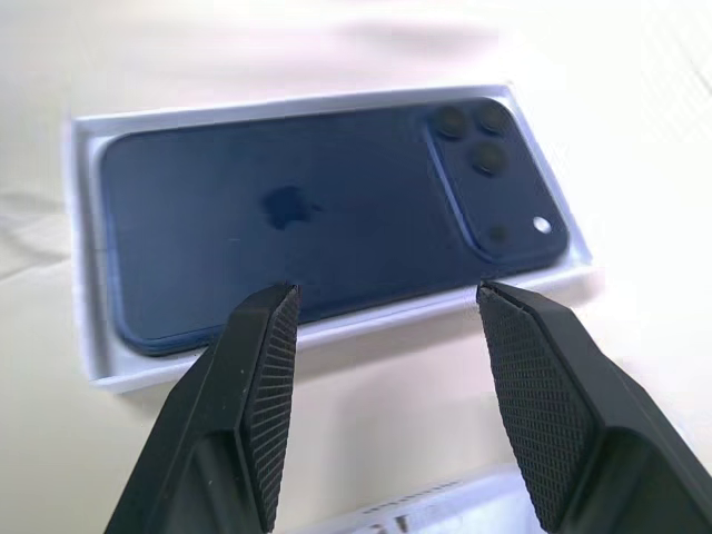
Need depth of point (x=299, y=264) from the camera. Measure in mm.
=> 143 mm
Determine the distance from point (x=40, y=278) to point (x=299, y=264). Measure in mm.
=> 80 mm
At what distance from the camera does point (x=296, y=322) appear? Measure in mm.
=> 98 mm
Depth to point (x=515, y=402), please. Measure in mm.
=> 80 mm
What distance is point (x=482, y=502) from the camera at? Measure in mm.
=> 126 mm
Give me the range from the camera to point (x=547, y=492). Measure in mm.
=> 68 mm
